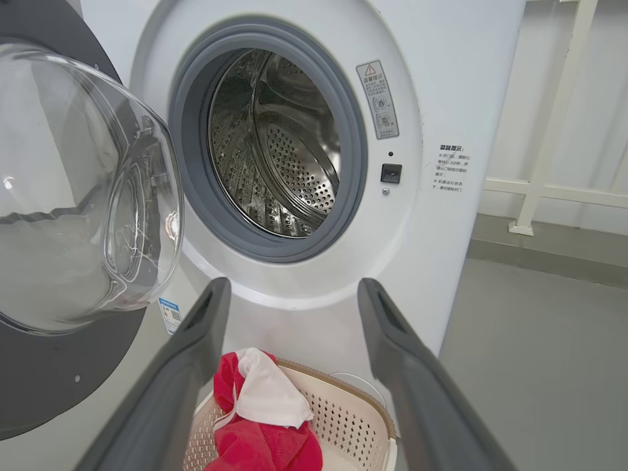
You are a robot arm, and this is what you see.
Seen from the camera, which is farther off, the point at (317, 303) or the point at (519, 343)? The point at (519, 343)
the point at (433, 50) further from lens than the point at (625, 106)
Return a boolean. False
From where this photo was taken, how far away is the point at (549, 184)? ~1.104m
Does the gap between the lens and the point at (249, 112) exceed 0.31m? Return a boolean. True
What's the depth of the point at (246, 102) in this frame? ~0.707m
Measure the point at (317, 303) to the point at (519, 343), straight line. ~0.583m
